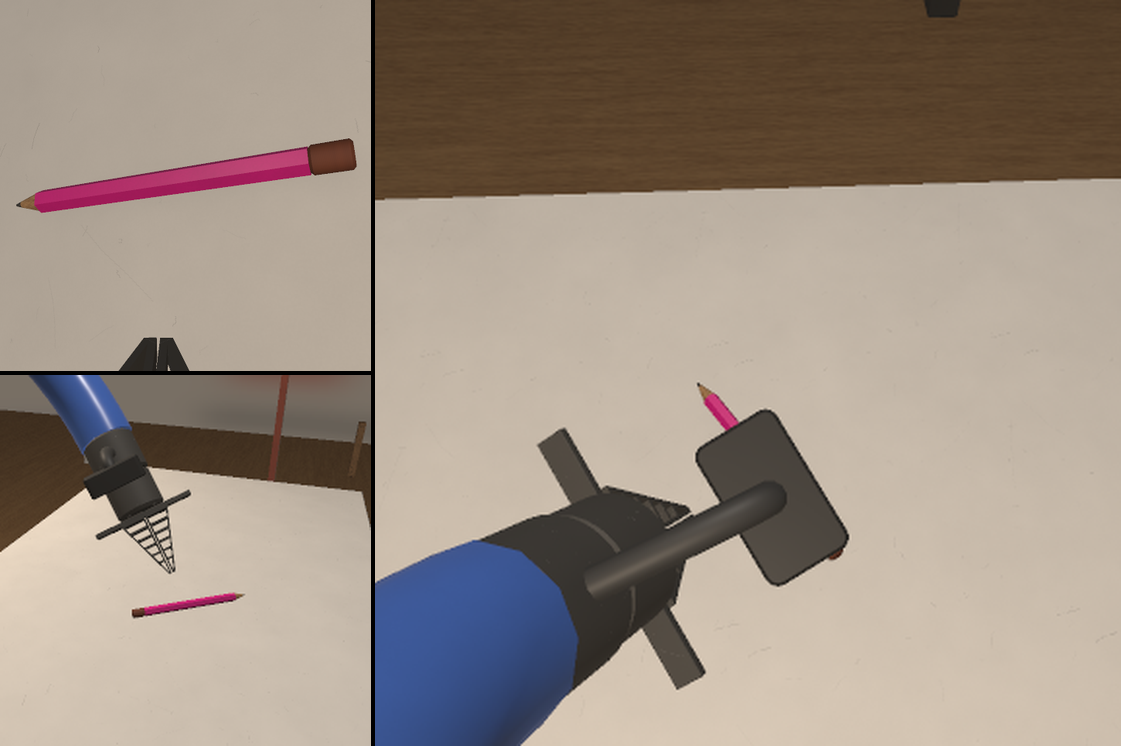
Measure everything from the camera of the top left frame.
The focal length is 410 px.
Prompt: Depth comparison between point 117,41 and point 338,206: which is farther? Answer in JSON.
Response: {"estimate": "point 117,41"}

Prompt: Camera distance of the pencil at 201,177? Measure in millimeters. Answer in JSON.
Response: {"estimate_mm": 144}

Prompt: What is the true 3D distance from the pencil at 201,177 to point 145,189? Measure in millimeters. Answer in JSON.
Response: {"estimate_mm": 23}

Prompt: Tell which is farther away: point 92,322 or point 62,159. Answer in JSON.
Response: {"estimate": "point 62,159"}

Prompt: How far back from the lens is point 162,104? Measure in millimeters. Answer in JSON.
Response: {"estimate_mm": 172}

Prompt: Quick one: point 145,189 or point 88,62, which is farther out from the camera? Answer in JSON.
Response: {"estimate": "point 88,62"}

